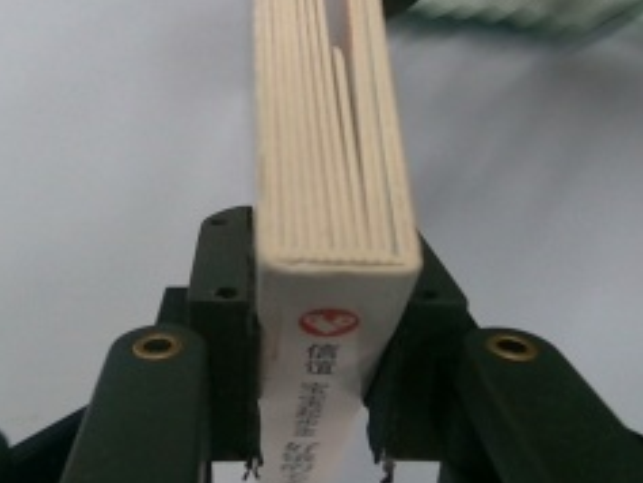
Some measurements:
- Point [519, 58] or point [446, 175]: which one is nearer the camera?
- Measured from the camera, the closer of point [519, 58] and point [446, 175] is point [446, 175].
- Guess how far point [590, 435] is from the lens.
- The camera sees point [590, 435] at a depth of 6.4 cm.
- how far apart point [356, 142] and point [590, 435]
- Taking depth into account, point [356, 142] and point [590, 435] are 4.6 cm apart.
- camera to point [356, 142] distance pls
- The z-distance from the camera to point [356, 142] is 8.3 cm.
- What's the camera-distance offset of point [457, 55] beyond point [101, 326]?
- From the viewpoint, point [457, 55] is farther than point [101, 326] by approximately 10.0 cm.
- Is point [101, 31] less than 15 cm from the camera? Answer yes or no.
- No
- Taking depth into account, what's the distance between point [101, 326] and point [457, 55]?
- The direct distance between point [101, 326] and point [457, 55] works out to 20.5 cm.
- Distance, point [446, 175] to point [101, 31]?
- The distance of point [446, 175] from point [101, 31] is about 17.6 cm.
